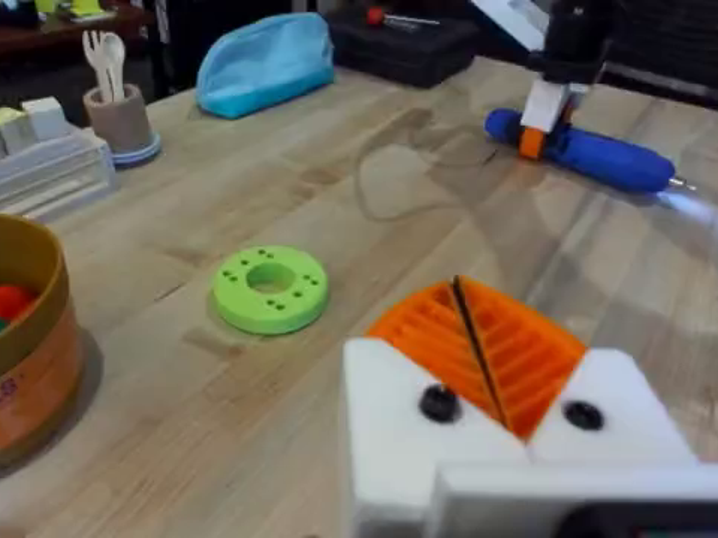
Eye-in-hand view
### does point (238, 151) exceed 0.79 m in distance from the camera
no

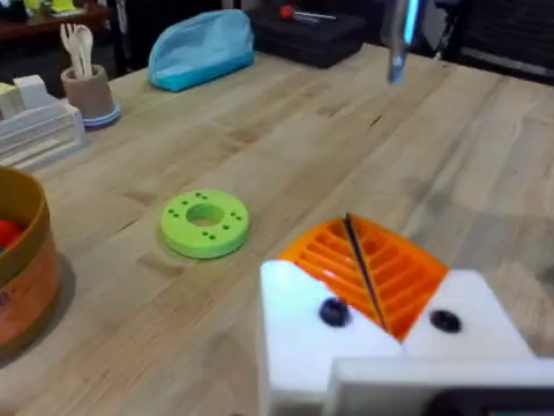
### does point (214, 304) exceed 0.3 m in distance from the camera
yes

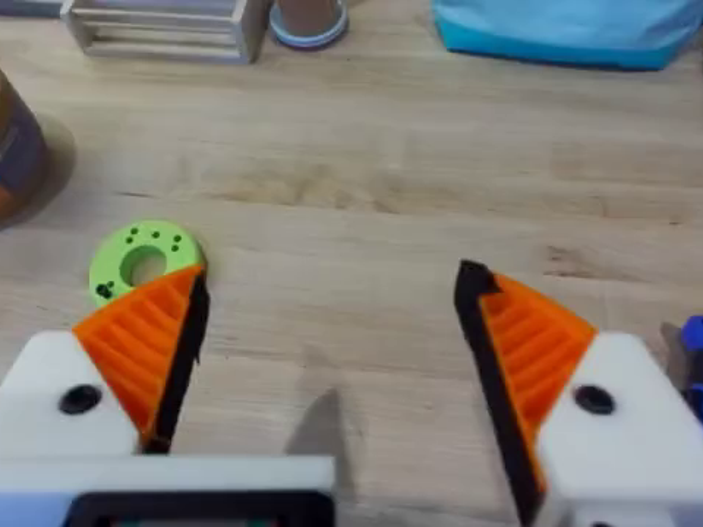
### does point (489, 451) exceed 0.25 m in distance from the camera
yes

